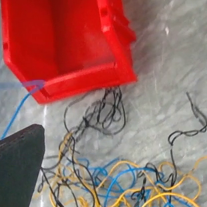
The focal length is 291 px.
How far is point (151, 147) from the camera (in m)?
0.31
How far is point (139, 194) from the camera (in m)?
0.31
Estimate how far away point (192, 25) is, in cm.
31.4
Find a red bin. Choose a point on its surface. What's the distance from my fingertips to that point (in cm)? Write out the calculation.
Where the fingertips would meet: pixel (127, 130), depth ≈ 14.9 cm
Red bin: pixel (58, 15), depth ≈ 37.0 cm
Ahead = object depth − fingertip depth = 37.0 − 14.9 = 22.1 cm
Right of the fingertips ≈ -9.7 cm
Down from the fingertips ≈ -11.9 cm
Straight-line distance = √(ahead² + right² + down²) = √(22.1² + (-9.7)² + (-11.9)²) = 26.9 cm
